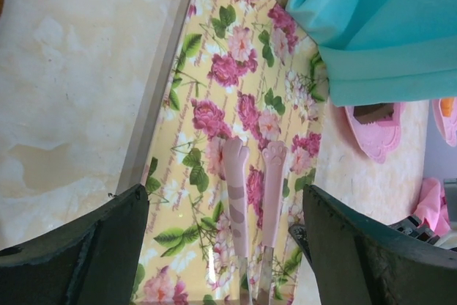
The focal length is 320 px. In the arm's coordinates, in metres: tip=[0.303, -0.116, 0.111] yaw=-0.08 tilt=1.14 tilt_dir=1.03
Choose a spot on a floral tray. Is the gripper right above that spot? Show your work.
Floral tray: pixel (246, 89)
Spot straight below the gripper: (129, 187)
Offset right in the image ≈ 0.112 m
Offset up in the image ≈ 0.089 m
Image right, in the arm's axes = (cos(yaw), sin(yaw)) = (cos(-0.08), sin(-0.08)) = (0.997, -0.080)
Image up, in the arm's axes = (-sin(yaw), cos(yaw)) = (0.080, 0.997)
Move = offset right * image right + offset up * image up = 0.112 * (0.997, -0.080) + 0.089 * (0.080, 0.997) = (0.119, 0.080) m
Goal = tip + move = (0.303, -0.116) + (0.119, 0.080) = (0.422, -0.036) m
Distance to move = sqrt(0.119^2 + 0.080^2) = 0.143 m
Lined up (within 0.02 m)? 0.143 >= 0.02, so no
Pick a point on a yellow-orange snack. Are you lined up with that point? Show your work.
Yellow-orange snack: pixel (444, 108)
Spot straight below the gripper: (129, 187)
Offset right in the image ≈ 0.362 m
Offset up in the image ≈ 0.093 m
Image right, in the arm's axes = (cos(yaw), sin(yaw)) = (cos(-0.08), sin(-0.08)) = (0.997, -0.080)
Image up, in the arm's axes = (-sin(yaw), cos(yaw)) = (0.080, 0.997)
Move = offset right * image right + offset up * image up = 0.362 * (0.997, -0.080) + 0.093 * (0.080, 0.997) = (0.368, 0.064) m
Goal = tip + move = (0.303, -0.116) + (0.368, 0.064) = (0.671, -0.052) m
Distance to move = sqrt(0.368^2 + 0.064^2) = 0.374 m
Lined up (within 0.02 m)? 0.374 >= 0.02, so no
